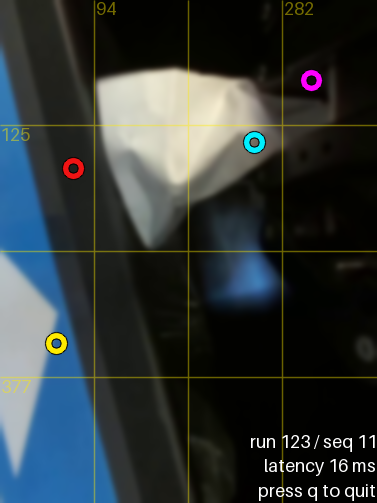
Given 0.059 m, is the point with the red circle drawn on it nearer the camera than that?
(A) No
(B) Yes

A

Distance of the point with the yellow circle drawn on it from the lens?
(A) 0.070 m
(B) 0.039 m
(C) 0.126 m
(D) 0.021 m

C

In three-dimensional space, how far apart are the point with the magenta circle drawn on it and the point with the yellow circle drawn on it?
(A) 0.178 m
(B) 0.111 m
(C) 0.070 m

B

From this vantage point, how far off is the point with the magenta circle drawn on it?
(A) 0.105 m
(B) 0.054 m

A

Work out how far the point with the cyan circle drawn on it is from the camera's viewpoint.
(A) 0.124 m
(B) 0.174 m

A

